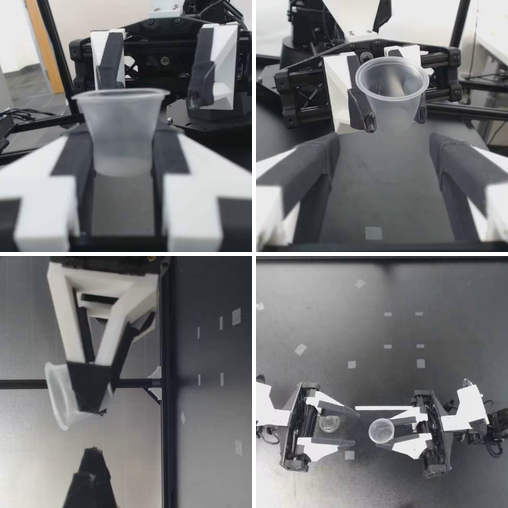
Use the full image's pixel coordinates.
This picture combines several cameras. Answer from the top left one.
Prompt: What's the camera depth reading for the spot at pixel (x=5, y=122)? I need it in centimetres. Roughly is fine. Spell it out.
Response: Ninety-three centimetres.

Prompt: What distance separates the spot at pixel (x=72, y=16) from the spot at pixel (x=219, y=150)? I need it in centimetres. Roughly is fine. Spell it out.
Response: Fifty-seven centimetres.

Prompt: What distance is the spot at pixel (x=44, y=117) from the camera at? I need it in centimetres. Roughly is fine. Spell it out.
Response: One hundred eight centimetres.

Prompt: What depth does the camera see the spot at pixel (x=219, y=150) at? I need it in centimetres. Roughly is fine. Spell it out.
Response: Fifty-three centimetres.

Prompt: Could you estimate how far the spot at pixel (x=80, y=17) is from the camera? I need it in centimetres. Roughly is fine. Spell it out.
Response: Ninety centimetres.

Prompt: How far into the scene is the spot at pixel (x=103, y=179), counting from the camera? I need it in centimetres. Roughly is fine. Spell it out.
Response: Fifty-three centimetres.

